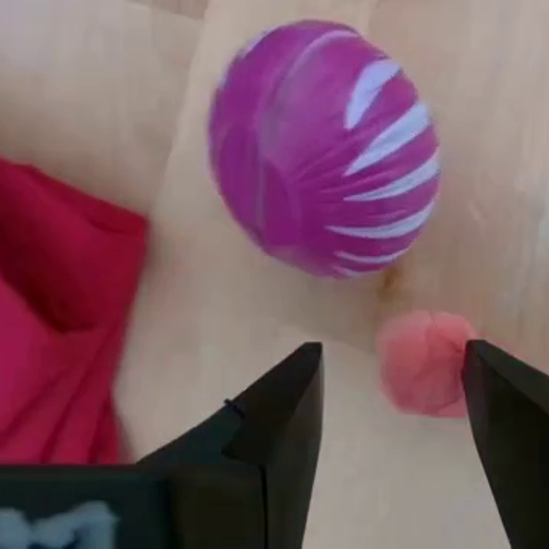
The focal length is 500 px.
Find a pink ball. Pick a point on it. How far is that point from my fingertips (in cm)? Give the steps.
Where the fingertips would meet: at (393, 361), depth ≈ 10.9 cm
Pink ball: at (321, 131), depth ≈ 9.0 cm
Ahead = object depth - fingertip depth = 9.0 - 10.9 = -1.9 cm
Right of the fingertips ≈ -1.5 cm
Down from the fingertips ≈ -4.5 cm
Total distance = sqrt(ahead^2 + right^2 + down^2) = sqrt((-1.9)^2 + (-1.5)^2 + (-4.5)^2) = 5.1 cm
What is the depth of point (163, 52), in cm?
14.3
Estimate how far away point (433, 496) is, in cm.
14.1
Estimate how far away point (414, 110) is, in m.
0.095
